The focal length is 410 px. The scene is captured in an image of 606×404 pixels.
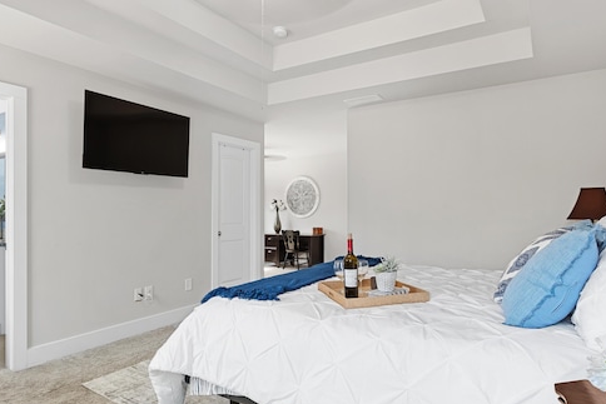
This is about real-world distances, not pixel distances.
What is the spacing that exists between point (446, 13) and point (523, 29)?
0.65 metres

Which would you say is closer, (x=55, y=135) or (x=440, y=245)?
(x=55, y=135)

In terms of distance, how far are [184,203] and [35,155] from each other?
149 cm

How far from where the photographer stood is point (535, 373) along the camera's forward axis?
1.31 metres

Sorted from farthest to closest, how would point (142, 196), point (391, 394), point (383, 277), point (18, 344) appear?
point (142, 196), point (18, 344), point (383, 277), point (391, 394)

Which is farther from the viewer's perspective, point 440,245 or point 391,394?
point 440,245

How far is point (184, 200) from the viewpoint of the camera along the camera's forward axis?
14.0 feet

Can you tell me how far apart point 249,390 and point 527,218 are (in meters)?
3.10

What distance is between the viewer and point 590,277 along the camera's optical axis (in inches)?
59.3

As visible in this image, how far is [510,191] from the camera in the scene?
151 inches

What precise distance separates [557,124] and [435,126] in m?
1.08

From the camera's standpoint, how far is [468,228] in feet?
13.2

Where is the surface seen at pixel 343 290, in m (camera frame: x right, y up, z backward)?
(0.21, -0.46, -2.11)

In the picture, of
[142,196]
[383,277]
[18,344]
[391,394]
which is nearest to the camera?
[391,394]

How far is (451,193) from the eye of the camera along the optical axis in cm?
411

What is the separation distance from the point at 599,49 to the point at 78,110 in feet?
13.3

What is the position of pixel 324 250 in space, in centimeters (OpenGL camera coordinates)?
(46, -102, -845)

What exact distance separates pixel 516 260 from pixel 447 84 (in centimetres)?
223

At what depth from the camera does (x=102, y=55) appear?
3.07m

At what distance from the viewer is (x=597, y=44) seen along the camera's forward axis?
115 inches

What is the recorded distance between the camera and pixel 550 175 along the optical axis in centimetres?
368

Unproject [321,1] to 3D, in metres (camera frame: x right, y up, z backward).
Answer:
(0.14, 1.50, -3.07)

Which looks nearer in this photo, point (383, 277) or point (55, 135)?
point (383, 277)
